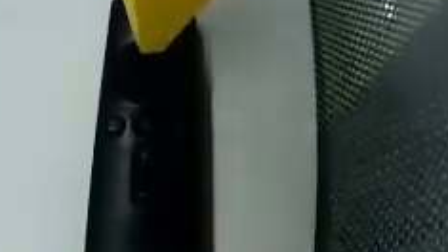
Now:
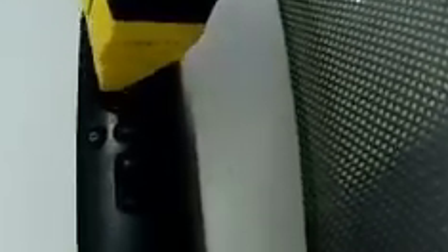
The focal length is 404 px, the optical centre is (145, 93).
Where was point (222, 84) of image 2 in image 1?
[246, 80]
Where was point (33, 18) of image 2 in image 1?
out of view
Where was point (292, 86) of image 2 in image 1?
[316, 89]
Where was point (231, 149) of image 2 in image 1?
[249, 146]
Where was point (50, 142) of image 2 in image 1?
[69, 121]
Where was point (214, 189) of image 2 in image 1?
[227, 184]
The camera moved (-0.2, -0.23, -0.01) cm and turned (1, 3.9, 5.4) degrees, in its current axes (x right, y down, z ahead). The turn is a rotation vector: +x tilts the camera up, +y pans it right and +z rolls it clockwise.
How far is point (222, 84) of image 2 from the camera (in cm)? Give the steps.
Match in image 1: (246, 80)
Lens distortion: small
Corrected for the turn = (246, 80) rotated by (-1, -3.9, -5.4) degrees = (216, 79)
Shift in x = 216 - 222 = -6 px, too small to triangulate
Depth by eye ≈ 16.7 cm
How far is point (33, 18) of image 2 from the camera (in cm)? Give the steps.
Match in image 1: out of view, so can't triangulate
Depth by eye ≈ 18.9 cm
